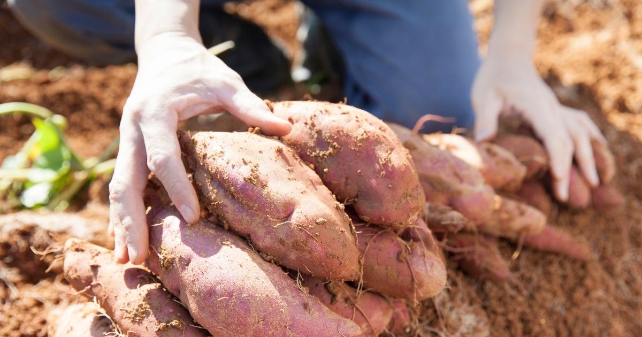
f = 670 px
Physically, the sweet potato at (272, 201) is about 170 millimetres in length.
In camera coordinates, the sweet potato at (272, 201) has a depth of 503 millimetres.
